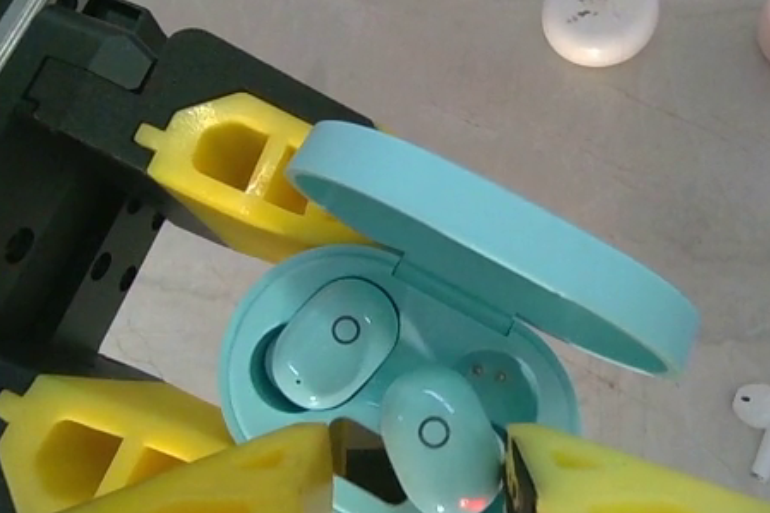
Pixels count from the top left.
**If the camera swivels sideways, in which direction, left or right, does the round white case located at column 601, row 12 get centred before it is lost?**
right

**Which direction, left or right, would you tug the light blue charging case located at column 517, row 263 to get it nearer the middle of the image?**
left

